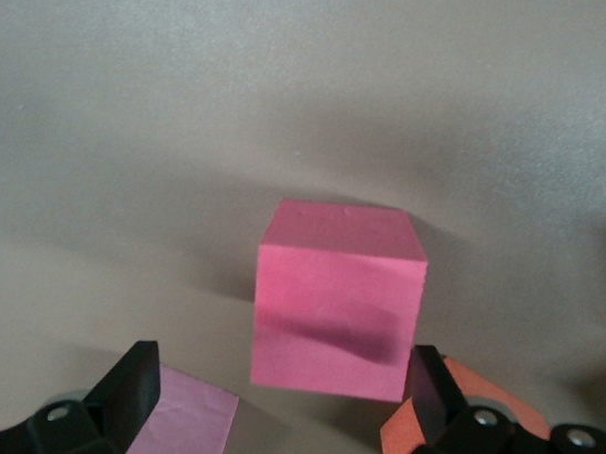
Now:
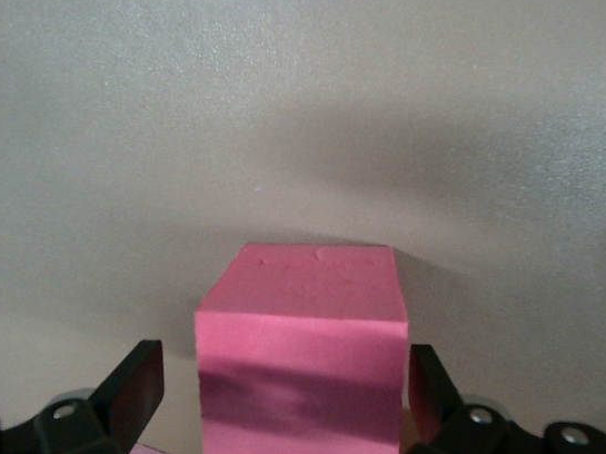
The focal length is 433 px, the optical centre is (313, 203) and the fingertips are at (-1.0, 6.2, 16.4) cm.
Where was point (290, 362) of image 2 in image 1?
[332, 287]
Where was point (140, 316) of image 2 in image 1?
[182, 256]
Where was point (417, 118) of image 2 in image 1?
[437, 104]
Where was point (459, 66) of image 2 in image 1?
[476, 64]
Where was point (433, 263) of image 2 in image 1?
[437, 226]
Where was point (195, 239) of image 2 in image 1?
[236, 193]
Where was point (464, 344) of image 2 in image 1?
[455, 296]
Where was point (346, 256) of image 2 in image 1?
[369, 214]
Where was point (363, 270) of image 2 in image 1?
[385, 225]
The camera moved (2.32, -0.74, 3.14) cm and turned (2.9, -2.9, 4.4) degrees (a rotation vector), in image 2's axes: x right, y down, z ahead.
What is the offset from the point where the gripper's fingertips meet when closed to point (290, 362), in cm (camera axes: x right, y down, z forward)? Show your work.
In image 1: (332, 287)
Lens distortion: small
Corrected for the turn = (332, 287) rotated by (-2.9, 2.9, -4.4) degrees = (362, 308)
Disparity in x = 362 − 290 = 72 px
Pixels from centre = 362 − 313 = 49 px
Depth = (focal length × move right − pixels from centre × move ahead) ÷ disparity = (433 × 2.32 − 49 × 3.14) ÷ 72 = (1004.56 − 153.86) ÷ 72 = 850.7 ÷ 72 = 11.8 cm
Right of the camera = (x − centre x) × depth ÷ focal length = (290 − 313) × 11.8 ÷ 433 = -0.6 cm
Down from the camera = (y − centre y) × depth ÷ focal length = (362 − 203) × 11.8 ÷ 433 = 4.3 cm
Offset = (right, down, depth) − fingertips = (-0.6, 4.3, 11.8) − (-1.0, 6.2, 16.4) = (0.4, -1.9, -4.6) cm
Is that point where the fingertips would close? no
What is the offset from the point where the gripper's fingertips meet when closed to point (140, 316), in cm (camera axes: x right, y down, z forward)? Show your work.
In image 1: (182, 256)
Lens distortion: small
Corrected for the turn = (182, 256) rotated by (-2.9, 2.9, -4.4) degrees = (210, 287)
Disparity in x = 210 − 140 = 70 px
Pixels from centre = 210 − 313 = -103 px
Depth = (focal length × move right − pixels from centre × move ahead) ÷ disparity = (433 × 2.32 − (-103) × 3.14) ÷ 70 = (1004.56 − (-323.42)) ÷ 70 = 1327.98 ÷ 70 = 19.0 cm
Right of the camera = (x − centre x) × depth ÷ focal length = (140 − 313) × 19.0 ÷ 433 = -7.6 cm
Down from the camera = (y − centre y) × depth ÷ focal length = (316 − 203) × 19.0 ÷ 433 = 5.0 cm
Offset = (right, down, depth) − fingertips = (-7.6, 5.0, 19.0) − (-1.0, 6.2, 16.4) = (-6.6, -1.2, 2.6) cm
Is that point where the fingertips would close? no
